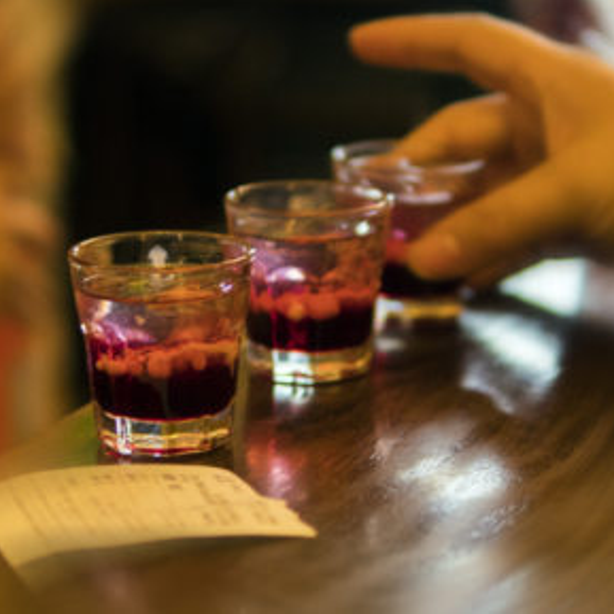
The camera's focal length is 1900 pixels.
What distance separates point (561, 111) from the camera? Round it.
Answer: About 72 cm.
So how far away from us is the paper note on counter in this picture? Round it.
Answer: About 55 cm.
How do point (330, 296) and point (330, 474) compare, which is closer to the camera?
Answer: Point (330, 474).
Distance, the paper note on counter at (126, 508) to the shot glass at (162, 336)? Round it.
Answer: About 7 cm.
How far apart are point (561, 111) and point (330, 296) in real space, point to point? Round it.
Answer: About 12 cm.
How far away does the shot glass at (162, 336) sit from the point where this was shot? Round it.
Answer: About 61 cm.
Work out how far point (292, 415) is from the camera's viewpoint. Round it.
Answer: About 64 cm.
